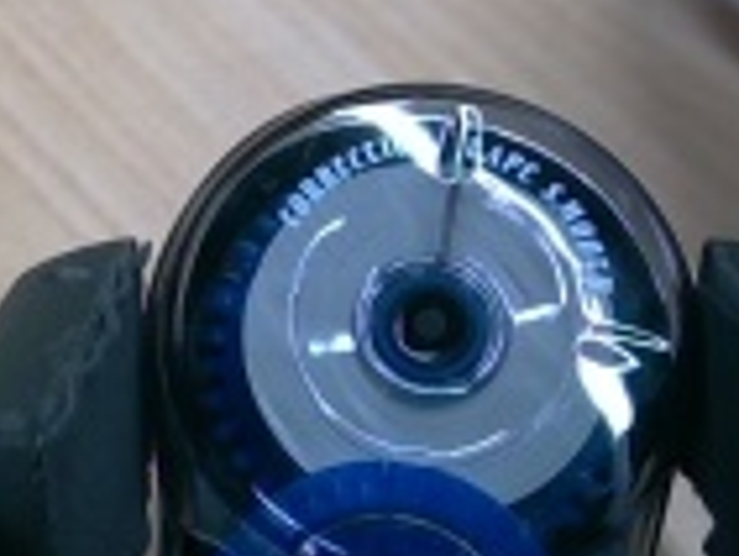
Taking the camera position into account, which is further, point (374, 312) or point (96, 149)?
point (96, 149)

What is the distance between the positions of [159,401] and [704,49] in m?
0.10

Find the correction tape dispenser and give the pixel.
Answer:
(411, 511)

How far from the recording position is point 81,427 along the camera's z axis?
75 mm

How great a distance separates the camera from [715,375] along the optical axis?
0.09m

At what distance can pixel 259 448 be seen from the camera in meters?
0.09

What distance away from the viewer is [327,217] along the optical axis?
90mm

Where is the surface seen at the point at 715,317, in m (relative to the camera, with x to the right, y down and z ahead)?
(0.027, 0.003, 0.090)

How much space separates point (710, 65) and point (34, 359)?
109 mm

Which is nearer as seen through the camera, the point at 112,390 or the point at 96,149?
the point at 112,390

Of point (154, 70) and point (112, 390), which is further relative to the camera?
point (154, 70)

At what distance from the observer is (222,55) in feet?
0.51

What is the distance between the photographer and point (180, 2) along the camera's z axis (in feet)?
0.53

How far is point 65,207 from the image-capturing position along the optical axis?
0.462ft

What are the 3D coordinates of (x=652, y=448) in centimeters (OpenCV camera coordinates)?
(2.1, 1.3, 8.7)

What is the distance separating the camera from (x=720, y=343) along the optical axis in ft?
0.29

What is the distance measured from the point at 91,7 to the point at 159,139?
27 millimetres

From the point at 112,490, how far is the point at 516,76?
0.09m
